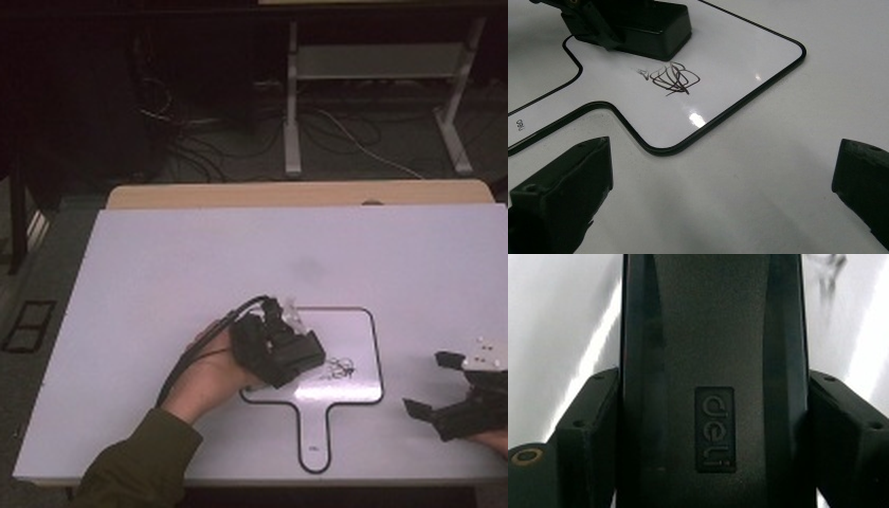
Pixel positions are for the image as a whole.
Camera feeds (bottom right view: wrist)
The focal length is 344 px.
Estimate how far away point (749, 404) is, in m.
0.079
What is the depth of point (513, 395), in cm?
12.3
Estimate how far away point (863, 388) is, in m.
0.115
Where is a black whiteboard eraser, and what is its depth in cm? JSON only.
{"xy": [712, 388], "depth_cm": 8.0}
